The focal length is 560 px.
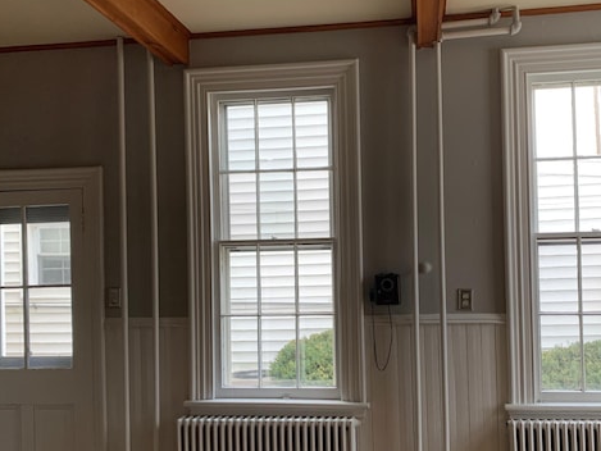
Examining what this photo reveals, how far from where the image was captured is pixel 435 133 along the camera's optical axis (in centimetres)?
297

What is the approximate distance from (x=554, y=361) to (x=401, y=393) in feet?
2.68

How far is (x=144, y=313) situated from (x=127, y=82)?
4.27 ft

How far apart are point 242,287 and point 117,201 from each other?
0.86 metres

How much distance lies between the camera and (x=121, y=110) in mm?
3239

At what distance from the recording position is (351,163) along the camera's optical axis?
3.01 metres

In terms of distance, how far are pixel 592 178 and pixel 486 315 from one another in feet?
2.98

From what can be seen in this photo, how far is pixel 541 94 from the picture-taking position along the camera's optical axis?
9.73 ft

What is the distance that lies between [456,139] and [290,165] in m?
0.91

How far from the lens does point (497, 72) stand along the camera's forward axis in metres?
2.94

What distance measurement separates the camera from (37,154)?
3367mm

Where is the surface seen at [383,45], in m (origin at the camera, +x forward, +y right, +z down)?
(3.06, 0.45, -0.96)

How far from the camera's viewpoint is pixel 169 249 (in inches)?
126

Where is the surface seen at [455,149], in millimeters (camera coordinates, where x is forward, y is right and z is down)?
(2955, 822, -403)

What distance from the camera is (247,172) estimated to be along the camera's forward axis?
125 inches

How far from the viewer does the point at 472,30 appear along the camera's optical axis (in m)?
2.92

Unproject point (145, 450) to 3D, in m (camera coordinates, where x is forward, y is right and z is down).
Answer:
(3.14, -0.87, 1.26)

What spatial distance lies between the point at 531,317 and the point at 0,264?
3015 millimetres
